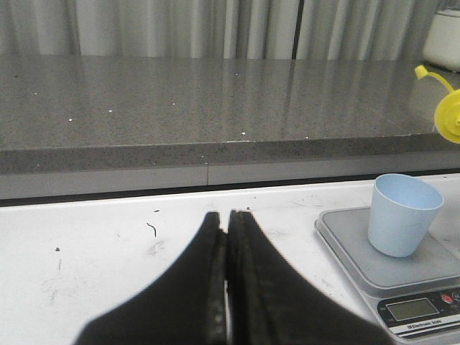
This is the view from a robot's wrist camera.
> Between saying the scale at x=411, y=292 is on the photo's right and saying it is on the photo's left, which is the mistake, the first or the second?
the second
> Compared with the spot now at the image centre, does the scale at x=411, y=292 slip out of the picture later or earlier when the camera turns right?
later
